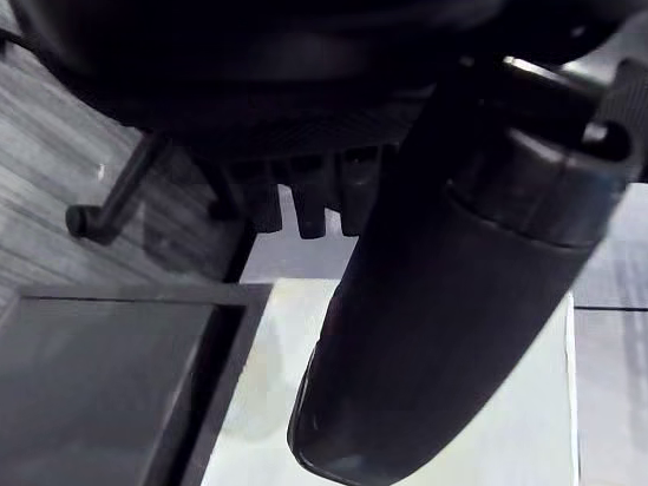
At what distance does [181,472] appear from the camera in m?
0.197

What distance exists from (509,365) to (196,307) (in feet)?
0.753

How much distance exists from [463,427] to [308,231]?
0.316 ft

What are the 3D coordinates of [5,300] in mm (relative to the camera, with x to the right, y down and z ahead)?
(-556, 101, 653)

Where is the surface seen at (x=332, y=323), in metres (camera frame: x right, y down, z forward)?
(0.002, 0.016, 0.070)

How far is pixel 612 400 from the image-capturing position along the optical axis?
46.7 centimetres

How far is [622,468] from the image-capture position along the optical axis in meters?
0.425

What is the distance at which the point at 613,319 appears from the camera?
0.517 metres

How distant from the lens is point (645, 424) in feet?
1.434

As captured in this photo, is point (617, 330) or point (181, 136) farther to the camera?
point (617, 330)

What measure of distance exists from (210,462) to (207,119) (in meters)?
0.183

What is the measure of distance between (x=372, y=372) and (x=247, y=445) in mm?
143

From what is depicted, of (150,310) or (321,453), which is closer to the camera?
(321,453)

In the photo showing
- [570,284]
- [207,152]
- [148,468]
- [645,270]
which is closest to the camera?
[570,284]

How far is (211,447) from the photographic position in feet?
0.609

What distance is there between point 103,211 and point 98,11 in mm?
821

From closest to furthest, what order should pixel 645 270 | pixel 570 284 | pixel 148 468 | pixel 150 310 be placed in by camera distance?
pixel 570 284 → pixel 148 468 → pixel 150 310 → pixel 645 270

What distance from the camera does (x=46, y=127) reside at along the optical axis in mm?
713

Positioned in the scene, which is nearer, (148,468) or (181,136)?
(181,136)

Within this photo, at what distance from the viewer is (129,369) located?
25.0 cm

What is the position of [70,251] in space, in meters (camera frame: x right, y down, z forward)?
(-0.499, 0.019, 0.738)

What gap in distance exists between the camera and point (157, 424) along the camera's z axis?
8.28 inches

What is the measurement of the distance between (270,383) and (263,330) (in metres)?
0.033
